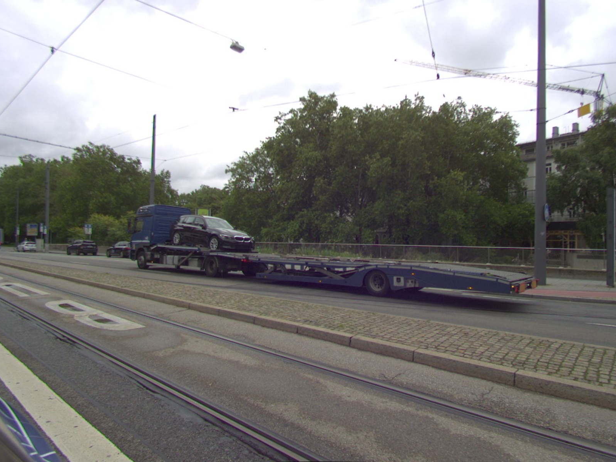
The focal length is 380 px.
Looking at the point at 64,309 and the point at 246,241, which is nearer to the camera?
the point at 64,309

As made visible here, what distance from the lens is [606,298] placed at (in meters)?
9.81

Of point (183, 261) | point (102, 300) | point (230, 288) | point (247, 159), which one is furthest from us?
point (247, 159)

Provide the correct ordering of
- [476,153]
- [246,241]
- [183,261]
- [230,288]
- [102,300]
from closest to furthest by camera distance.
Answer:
[102,300]
[230,288]
[246,241]
[183,261]
[476,153]

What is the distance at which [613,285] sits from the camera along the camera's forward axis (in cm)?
1246

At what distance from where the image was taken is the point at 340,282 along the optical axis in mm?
10943

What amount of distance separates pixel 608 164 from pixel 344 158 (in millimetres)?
31171

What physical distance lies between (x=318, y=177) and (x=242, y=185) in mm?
14194

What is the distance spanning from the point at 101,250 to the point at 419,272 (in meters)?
47.9

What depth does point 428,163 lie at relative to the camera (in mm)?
46794

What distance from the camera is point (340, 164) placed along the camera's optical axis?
5635 cm

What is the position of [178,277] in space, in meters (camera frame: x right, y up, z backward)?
(-5.25, -1.84, -15.73)

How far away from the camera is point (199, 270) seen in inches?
607

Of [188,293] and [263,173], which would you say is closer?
[188,293]

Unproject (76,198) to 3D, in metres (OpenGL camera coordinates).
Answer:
(-40.80, 5.62, -69.23)

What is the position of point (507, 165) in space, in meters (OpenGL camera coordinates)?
(25.23, 8.06, -47.69)

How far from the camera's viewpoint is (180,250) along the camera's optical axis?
16257mm

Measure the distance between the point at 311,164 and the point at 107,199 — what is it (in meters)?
38.4

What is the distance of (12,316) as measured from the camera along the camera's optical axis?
7.36 metres

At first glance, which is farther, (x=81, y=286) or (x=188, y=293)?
(x=81, y=286)

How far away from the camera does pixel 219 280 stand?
1450 centimetres

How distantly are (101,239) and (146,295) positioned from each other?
45.1 m

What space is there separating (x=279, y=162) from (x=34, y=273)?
42834 millimetres
